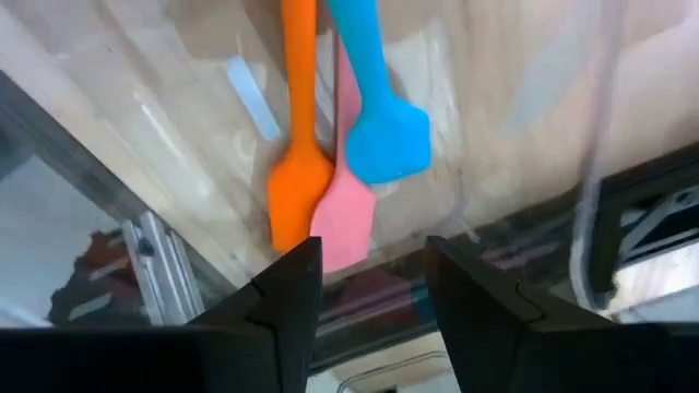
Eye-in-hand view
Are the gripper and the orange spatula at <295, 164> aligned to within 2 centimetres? No.
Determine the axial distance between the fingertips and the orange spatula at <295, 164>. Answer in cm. It's 7.0 centimetres.
